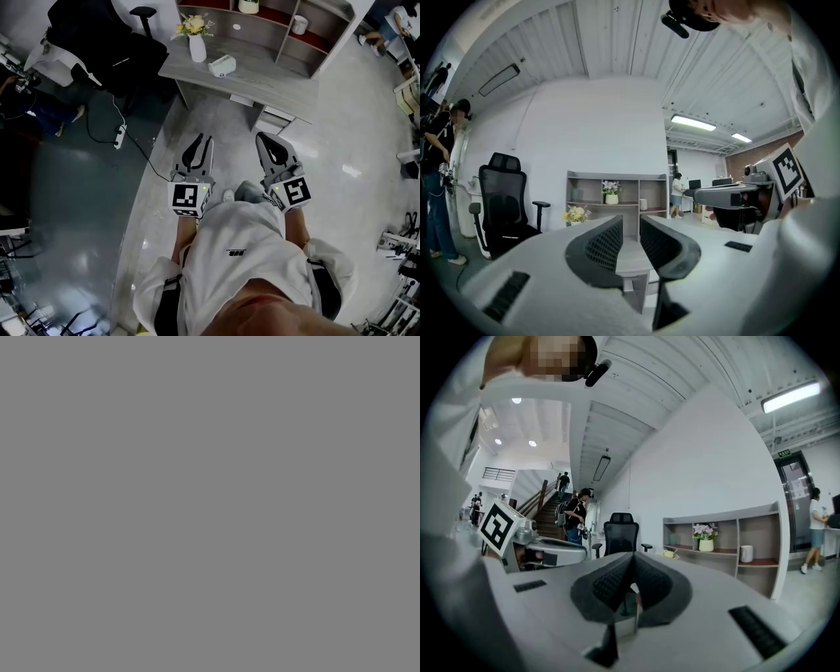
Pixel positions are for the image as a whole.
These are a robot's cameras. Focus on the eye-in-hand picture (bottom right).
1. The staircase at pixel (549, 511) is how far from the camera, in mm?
Looks like 3325 mm.
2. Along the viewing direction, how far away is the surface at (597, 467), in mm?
Depth: 2174 mm.
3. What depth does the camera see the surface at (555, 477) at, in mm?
It's roughly 4416 mm from the lens.
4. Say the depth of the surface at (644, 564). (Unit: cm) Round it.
It's roughly 8 cm from the lens.
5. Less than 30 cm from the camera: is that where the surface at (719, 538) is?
No
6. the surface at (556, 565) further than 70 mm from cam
Yes
